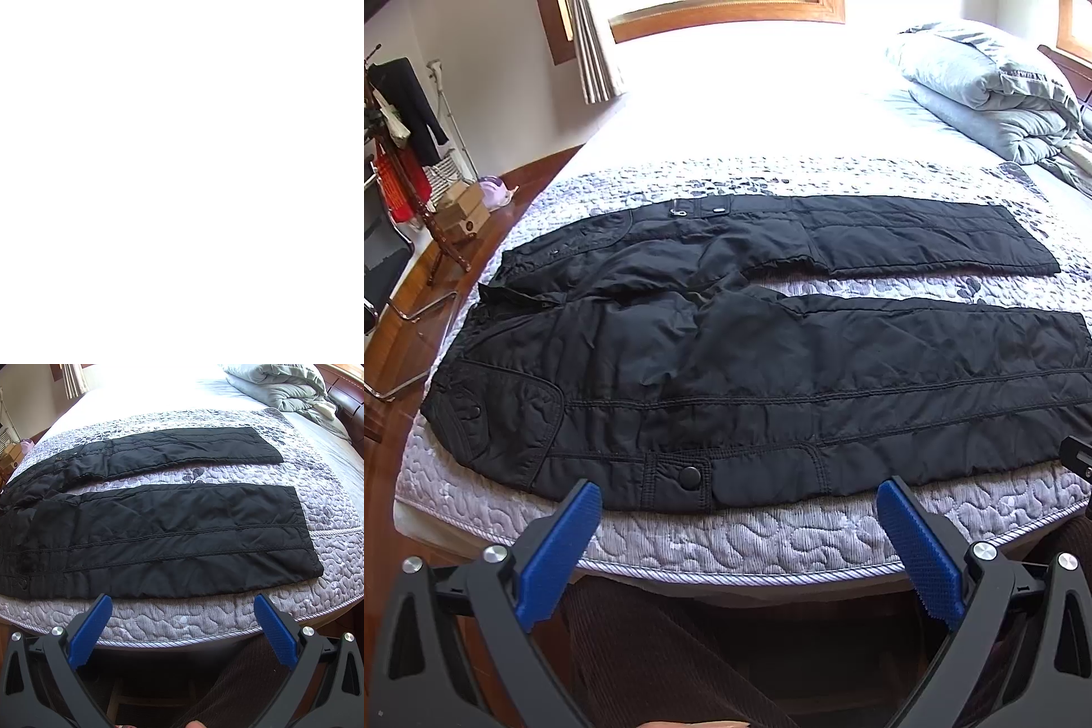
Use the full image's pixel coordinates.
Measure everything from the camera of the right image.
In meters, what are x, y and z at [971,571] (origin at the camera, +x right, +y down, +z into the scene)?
(0.060, 0.050, 0.057)

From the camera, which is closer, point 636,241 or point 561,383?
point 561,383

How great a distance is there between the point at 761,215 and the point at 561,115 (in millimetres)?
2242

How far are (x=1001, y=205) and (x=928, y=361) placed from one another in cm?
49.2

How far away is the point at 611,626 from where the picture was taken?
20.9 cm

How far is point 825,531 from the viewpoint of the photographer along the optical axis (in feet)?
0.744

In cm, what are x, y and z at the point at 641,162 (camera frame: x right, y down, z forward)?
(-21.3, -48.9, 71.0)

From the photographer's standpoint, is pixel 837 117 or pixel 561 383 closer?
pixel 561 383

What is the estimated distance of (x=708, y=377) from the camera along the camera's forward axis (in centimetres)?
28.8

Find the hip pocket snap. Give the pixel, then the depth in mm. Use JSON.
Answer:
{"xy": [690, 476], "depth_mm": 248}

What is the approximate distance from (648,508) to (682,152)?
793mm

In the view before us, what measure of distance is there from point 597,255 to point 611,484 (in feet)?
0.938

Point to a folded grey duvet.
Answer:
(991, 90)

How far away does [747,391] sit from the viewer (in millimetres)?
282

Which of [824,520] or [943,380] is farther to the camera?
[943,380]

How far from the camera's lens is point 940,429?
25.4 centimetres

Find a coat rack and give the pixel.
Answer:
(410, 189)

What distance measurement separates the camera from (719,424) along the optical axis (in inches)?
10.58

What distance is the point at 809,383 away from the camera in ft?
0.937

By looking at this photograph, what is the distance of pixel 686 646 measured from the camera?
20.7cm
